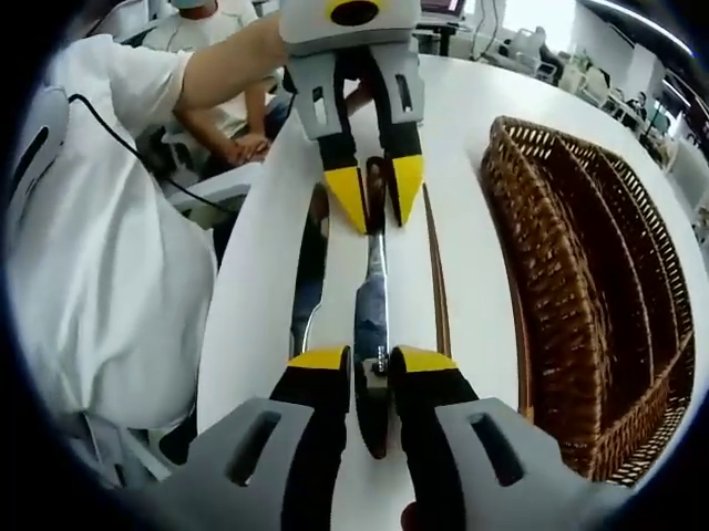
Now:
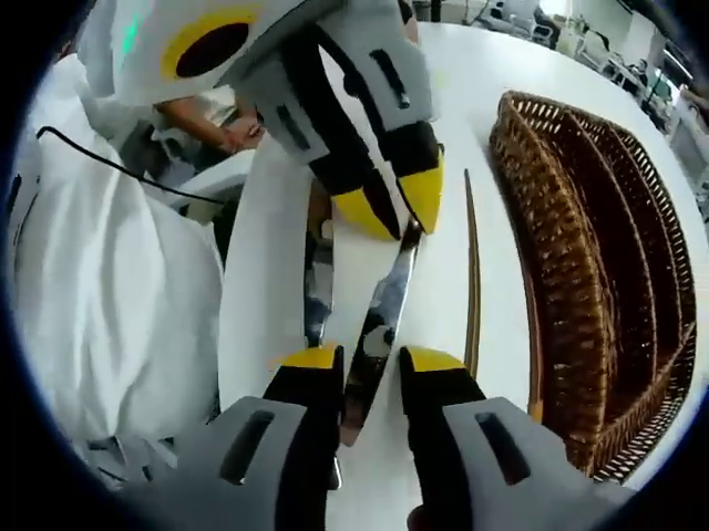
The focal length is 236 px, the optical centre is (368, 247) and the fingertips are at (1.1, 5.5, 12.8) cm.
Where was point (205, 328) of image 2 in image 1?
[191, 326]
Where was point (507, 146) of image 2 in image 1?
[497, 166]
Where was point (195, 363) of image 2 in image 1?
[176, 361]
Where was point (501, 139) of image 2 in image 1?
[492, 161]
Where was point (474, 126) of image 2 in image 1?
[468, 151]
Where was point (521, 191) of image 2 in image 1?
[508, 207]
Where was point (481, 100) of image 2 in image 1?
[476, 127]
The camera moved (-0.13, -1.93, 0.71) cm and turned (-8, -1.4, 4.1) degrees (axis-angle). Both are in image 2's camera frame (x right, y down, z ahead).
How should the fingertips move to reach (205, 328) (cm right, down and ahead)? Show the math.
Match in image 1: (191, 326)
Lens distortion: too large to triangulate
Estimated depth: about 21.6 cm
Right of the camera: about -19.1 cm
Down from the camera: about 9.5 cm
From the fingertips = (right, down, depth) - fingertips = (-19.1, 9.5, 21.6) - (1.1, 5.5, 12.8) = (-20.2, 4.0, 8.8) cm
If I closed now, would that point be between the fingertips? no
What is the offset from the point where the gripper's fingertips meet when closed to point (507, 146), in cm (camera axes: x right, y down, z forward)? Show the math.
Match in image 1: (497, 166)
Lens distortion: too large to triangulate
Estimated depth: about 14.2 cm
Right of the camera: about 10.5 cm
Down from the camera: about -7.6 cm
From the fingertips = (right, down, depth) - fingertips = (10.5, -7.6, 14.2) - (1.1, 5.5, 12.8) = (9.4, -13.1, 1.4) cm
If I closed now, would that point be between the fingertips? no
